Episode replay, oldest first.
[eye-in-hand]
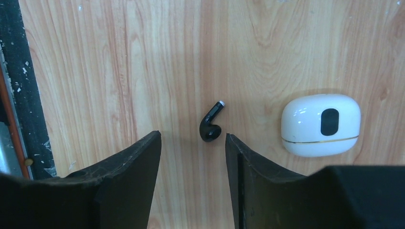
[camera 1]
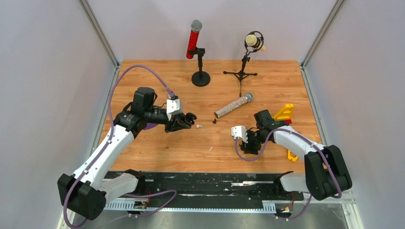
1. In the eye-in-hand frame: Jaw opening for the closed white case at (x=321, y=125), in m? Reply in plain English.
Around 0.052 m, I'd say.
